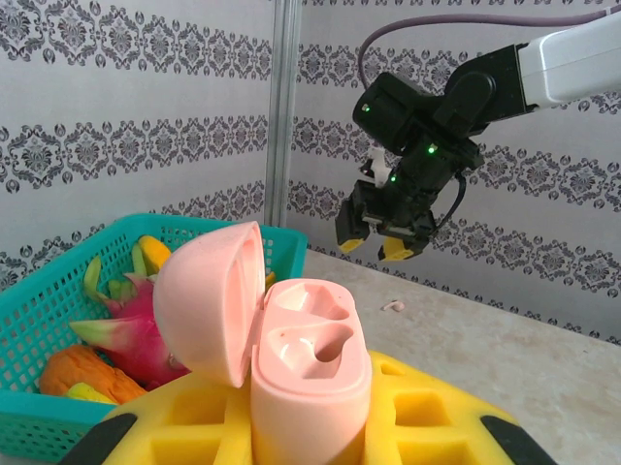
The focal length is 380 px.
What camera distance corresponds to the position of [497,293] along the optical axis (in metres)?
0.67

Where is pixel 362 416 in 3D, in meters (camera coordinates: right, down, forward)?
(0.009, 0.029, 0.061)

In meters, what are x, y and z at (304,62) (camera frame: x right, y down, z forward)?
(0.000, -0.334, 0.733)

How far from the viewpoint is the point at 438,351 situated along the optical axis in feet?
1.60

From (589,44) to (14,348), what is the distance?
543 mm

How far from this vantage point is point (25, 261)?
1.442 ft

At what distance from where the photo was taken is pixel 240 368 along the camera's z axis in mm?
67

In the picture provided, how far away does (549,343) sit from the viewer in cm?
52.3

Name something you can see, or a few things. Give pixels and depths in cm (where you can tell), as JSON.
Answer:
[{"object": "lid", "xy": [207, 301], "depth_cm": 6.1}, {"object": "teal basket", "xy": [44, 292], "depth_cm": 37.5}, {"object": "dragon fruit", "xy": [137, 335], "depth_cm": 33.8}, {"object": "pink charging case", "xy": [312, 373]}]

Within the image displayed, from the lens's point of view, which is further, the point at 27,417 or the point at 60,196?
the point at 60,196

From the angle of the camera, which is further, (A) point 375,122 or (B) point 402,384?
(A) point 375,122

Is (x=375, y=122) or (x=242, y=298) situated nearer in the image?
(x=242, y=298)

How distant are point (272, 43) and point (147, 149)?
1.115ft

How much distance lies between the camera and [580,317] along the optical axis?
0.62 metres

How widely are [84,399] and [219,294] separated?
26.6 centimetres

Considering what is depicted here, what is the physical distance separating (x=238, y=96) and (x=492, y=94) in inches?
18.48

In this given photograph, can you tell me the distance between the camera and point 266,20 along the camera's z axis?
0.69 meters

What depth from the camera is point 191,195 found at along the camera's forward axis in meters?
0.65
